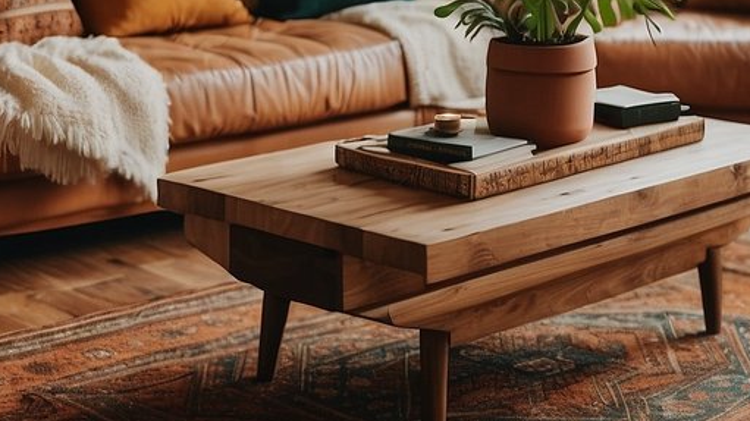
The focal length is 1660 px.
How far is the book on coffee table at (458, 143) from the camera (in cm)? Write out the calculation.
Endpoints: (386, 143), (530, 143)
Real size ≈ 26.5 cm
Apparent size = 530 - 386 = 144 px
Depth = focal length * real size / apparent size = 1660 * 26.5 / 144 = 305.5 cm
